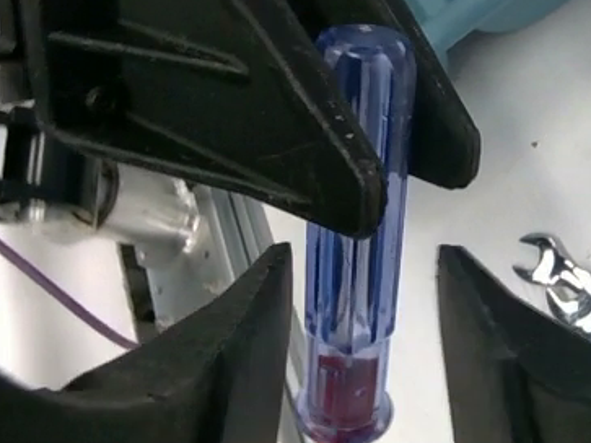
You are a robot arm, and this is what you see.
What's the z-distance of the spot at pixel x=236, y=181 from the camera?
0.128 m
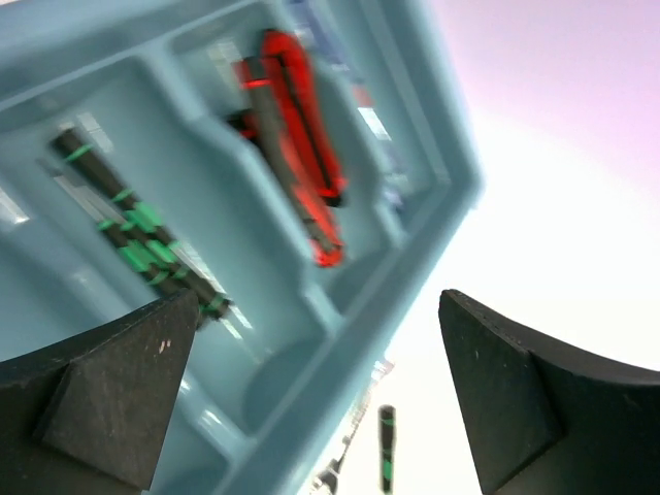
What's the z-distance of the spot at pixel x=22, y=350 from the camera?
0.227 m
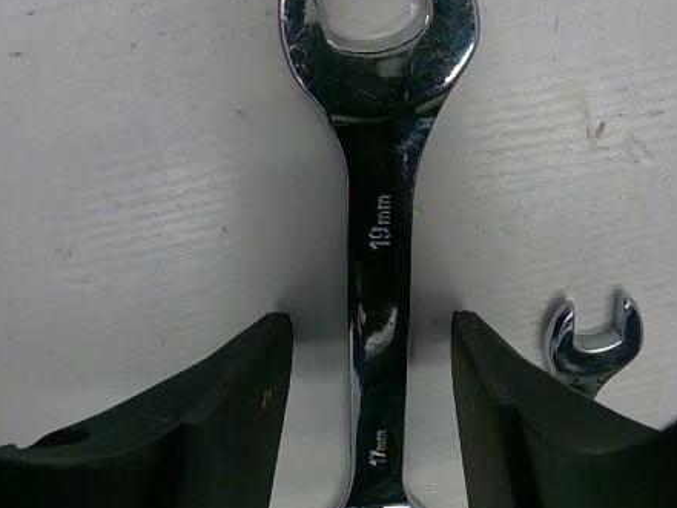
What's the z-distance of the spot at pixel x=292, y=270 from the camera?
0.143 m
